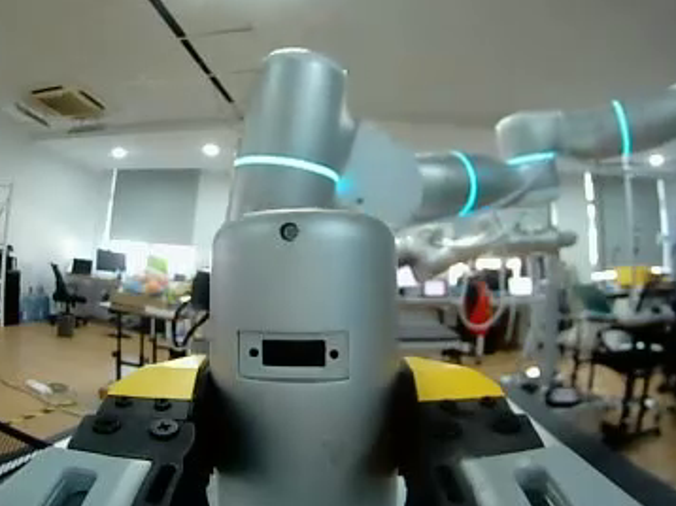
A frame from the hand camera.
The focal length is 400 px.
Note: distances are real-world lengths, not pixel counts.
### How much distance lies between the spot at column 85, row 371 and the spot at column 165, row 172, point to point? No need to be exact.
Around 3.2 m.

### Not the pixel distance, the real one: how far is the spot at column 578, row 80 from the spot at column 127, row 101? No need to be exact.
Around 4.4 m.

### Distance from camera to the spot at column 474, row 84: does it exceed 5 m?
No.

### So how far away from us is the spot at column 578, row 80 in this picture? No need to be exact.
Around 2.9 m.

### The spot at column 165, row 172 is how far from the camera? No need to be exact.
Around 5.1 m.

